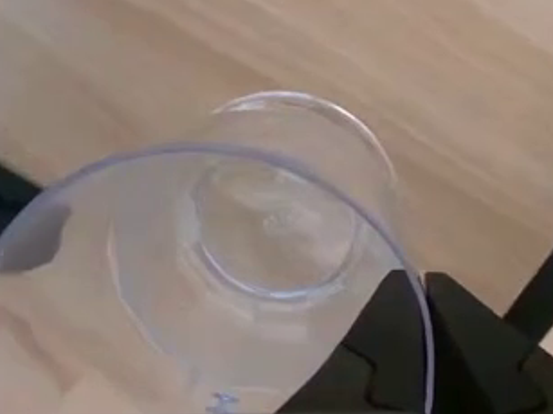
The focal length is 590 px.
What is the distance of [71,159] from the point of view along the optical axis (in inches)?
8.22

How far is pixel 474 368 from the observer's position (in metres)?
0.067

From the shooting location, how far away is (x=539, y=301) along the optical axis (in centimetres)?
13.6

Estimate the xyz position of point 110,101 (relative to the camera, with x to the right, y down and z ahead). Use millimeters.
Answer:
(-54, -35, 205)

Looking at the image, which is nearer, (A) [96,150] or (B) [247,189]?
(B) [247,189]

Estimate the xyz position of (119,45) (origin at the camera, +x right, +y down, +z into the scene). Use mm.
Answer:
(-51, -54, 204)

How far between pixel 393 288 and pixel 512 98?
0.328 feet

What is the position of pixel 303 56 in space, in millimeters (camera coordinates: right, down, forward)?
(9, -48, 186)

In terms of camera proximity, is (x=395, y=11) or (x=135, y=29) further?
(x=135, y=29)

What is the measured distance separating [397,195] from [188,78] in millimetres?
78

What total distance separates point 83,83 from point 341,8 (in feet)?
0.296

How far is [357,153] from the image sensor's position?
17.9 centimetres

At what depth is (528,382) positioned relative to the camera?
0.203 feet

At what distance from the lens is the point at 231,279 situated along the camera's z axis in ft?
0.606

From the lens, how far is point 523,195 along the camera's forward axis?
0.542ft

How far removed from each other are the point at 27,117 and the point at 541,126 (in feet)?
0.556

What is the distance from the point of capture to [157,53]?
200mm

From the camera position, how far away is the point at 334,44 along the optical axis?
18.3cm

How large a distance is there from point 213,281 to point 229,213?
22 millimetres

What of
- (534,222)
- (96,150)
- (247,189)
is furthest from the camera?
(96,150)

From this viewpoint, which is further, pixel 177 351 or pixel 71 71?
pixel 71 71

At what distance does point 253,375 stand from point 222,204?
5.3 centimetres

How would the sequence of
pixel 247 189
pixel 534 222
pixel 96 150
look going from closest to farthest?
pixel 534 222
pixel 247 189
pixel 96 150
